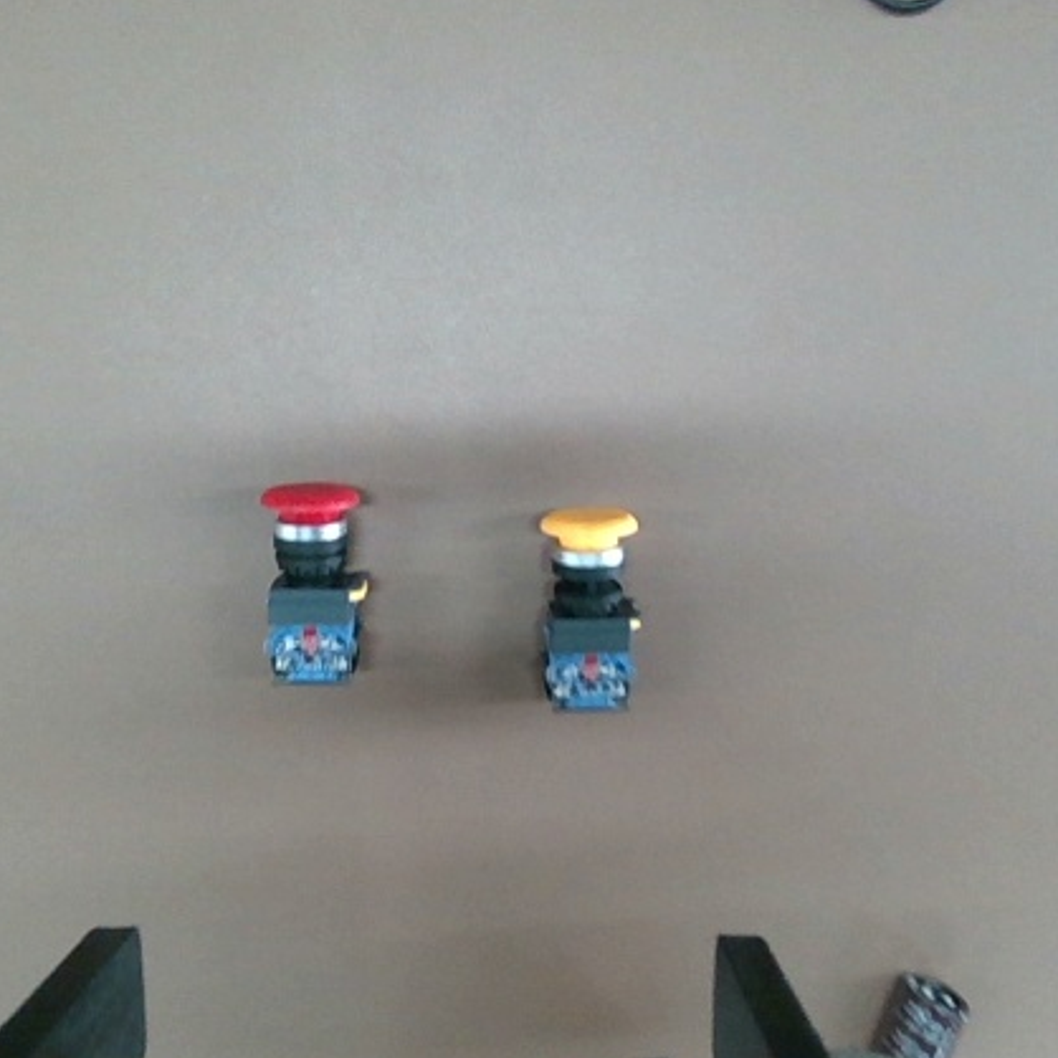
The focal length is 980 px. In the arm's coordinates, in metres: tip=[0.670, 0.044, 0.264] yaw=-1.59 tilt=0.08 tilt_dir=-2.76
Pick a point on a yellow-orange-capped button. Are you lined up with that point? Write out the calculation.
Yellow-orange-capped button: at (583, 530)
Spot straight below the gripper: (451, 626)
Error right in the image ≈ 0.052 m
Error up in the image ≈ 0.044 m
Image right, in the arm's axes = (cos(yaw), sin(yaw)) = (cos(-1.59), sin(-1.59)) = (-0.019, -1.000)
Image up, in the arm's axes = (-sin(yaw), cos(yaw)) = (1.000, -0.019)
Move = error right * image right + error up * image up = 0.052 * (-0.019, -1.000) + 0.044 * (1.000, -0.019) = (0.043, -0.053) m
Goal = tip + move = (0.670, 0.044) + (0.043, -0.053) = (0.713, -0.009) m
Length of the move = sqrt(0.043^2 + (-0.053)^2) = 0.068 m
Lined up (within 0.02 m)? 0.068 >= 0.02, so no
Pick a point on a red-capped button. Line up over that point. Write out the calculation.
Red-capped button: at (297, 499)
Spot straight below the gripper: (451, 626)
Error right in the image ≈ -0.058 m
Error up in the image ≈ 0.058 m
Image right, in the arm's axes = (cos(yaw), sin(yaw)) = (cos(-1.59), sin(-1.59)) = (-0.019, -1.000)
Image up, in the arm's axes = (-sin(yaw), cos(yaw)) = (1.000, -0.019)
Move = error right * image right + error up * image up = -0.058 * (-0.019, -1.000) + 0.058 * (1.000, -0.019) = (0.059, 0.057) m
Goal = tip + move = (0.670, 0.044) + (0.059, 0.057) = (0.729, 0.101) m
Length of the move = sqrt(0.059^2 + 0.057^2) = 0.082 m
Lined up before the move (within 0.02 m)? 0.082 >= 0.02, so no
